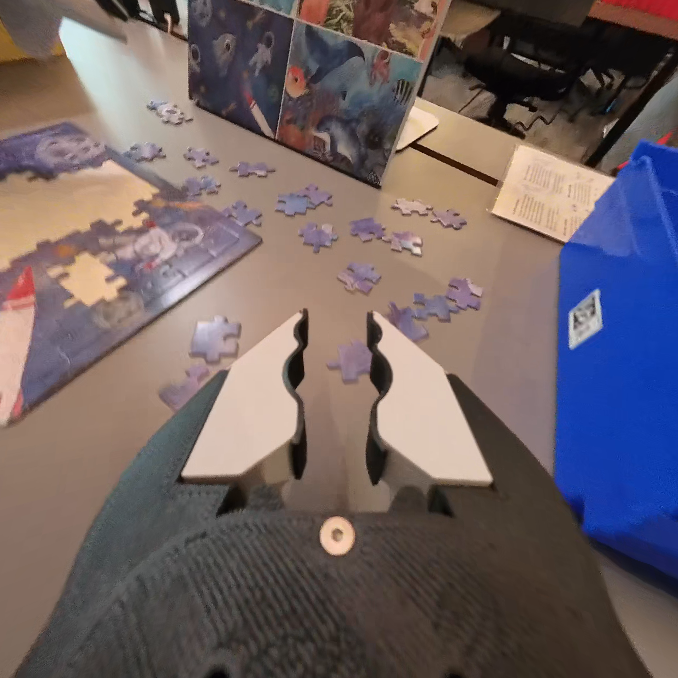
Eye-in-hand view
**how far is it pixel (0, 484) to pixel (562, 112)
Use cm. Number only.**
396.5

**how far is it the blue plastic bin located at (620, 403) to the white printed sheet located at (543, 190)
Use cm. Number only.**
34.4

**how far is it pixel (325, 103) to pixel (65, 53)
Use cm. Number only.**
44.6

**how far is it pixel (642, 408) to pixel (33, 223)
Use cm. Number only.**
44.4

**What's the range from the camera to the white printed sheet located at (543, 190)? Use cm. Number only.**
37.6

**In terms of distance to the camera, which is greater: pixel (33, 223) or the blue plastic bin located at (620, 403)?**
pixel (33, 223)

